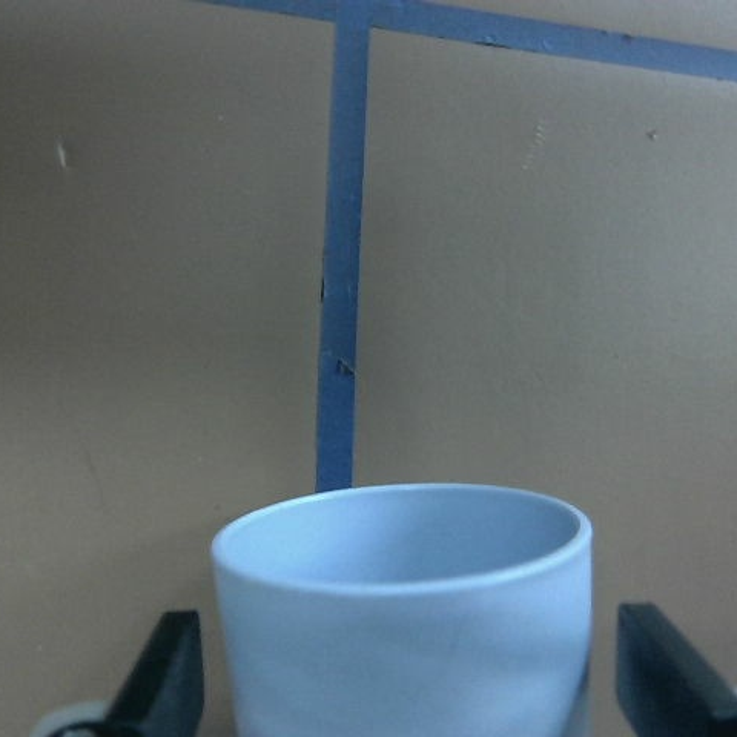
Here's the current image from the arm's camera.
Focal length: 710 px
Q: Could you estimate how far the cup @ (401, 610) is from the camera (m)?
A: 0.127 metres.
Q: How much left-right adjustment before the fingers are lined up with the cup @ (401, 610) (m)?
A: 0.003 metres to the left.
